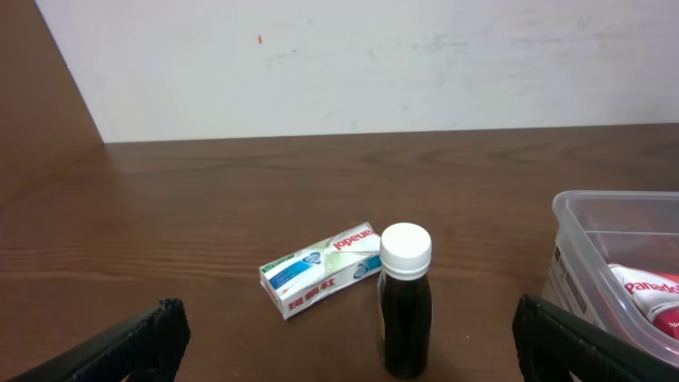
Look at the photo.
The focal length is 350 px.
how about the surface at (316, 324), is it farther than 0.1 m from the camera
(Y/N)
Y
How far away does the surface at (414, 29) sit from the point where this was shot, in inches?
20.6 in
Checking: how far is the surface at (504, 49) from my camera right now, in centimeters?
52.4 cm
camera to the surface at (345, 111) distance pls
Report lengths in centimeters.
60.5 cm
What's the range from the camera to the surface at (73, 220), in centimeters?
45.4 cm
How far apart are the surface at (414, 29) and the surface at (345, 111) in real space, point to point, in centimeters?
17.1 cm
